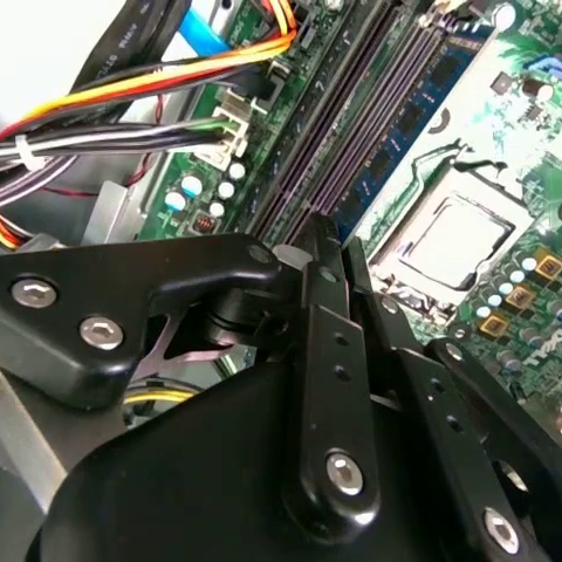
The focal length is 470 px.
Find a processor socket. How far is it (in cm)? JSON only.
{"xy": [464, 223], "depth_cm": 19.1}
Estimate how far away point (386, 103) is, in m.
0.17
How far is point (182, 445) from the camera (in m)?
0.07
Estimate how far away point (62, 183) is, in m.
0.20
